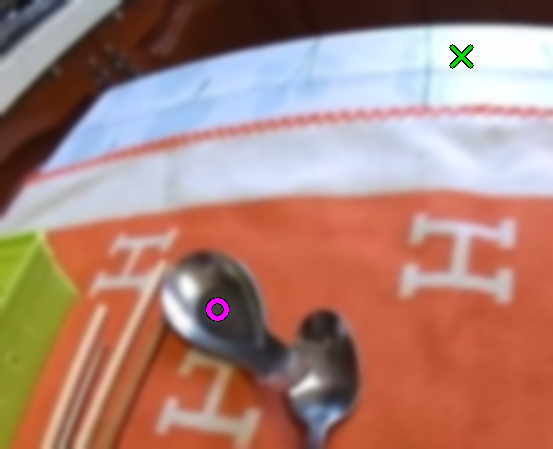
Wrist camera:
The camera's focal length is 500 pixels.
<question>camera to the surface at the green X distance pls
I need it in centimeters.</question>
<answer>31.8 centimeters.</answer>
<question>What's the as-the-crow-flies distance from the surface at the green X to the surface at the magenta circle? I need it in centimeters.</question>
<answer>24.4 centimeters.</answer>
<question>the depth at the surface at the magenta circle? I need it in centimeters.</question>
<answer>21.4 centimeters.</answer>
